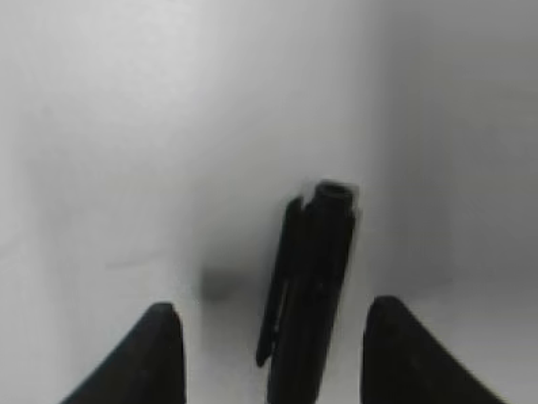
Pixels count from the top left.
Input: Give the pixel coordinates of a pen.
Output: column 304, row 349
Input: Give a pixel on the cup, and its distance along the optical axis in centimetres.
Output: I can't find the cup in this picture.
